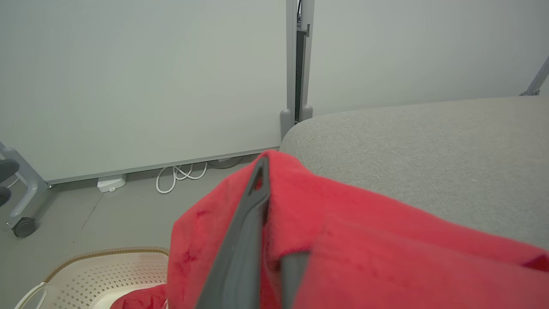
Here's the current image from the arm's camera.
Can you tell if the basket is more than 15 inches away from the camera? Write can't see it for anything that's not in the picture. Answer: yes
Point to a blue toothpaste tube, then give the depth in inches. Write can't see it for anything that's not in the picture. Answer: can't see it
